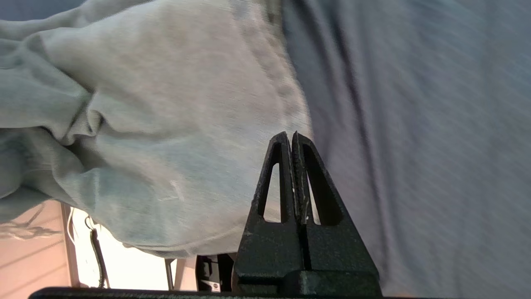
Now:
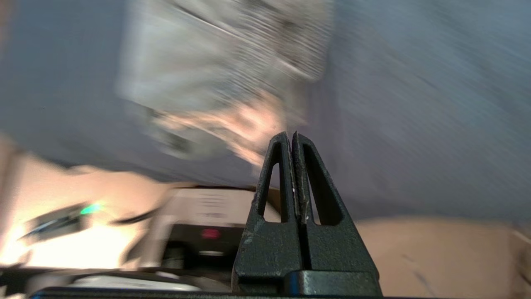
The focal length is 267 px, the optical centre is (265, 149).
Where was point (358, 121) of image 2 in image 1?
[421, 239]
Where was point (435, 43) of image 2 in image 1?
out of view
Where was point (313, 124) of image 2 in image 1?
hidden
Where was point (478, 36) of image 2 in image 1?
out of view
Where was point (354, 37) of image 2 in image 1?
[422, 74]
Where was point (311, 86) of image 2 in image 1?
[335, 171]
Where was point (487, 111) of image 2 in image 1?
out of view
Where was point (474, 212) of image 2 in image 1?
out of view
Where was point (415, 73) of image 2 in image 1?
out of view
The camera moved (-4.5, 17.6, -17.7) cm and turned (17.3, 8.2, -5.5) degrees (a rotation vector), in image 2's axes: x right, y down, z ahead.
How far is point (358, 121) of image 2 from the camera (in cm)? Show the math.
In image 1: (421, 239)
Lens distortion: small
Without the rotation = (421, 239) rotated by (-17.3, -8.2, 5.5) degrees = (381, 346)
Parallax in y = 346 - 121 = 225 px
Pixels from centre = 346 - 149 = 197 px
Depth = (focal length * move down - pixels from centre * move ahead) / parallax = (267 * 17.6 - 197 * (-17.7)) / 225 = (4699.2 - (-3486.9)) / 225 = 8186.1 / 225 = 36.4 cm
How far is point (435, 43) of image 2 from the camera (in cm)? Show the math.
In image 1: out of view, so can't triangulate
Depth ~ 35.4 cm
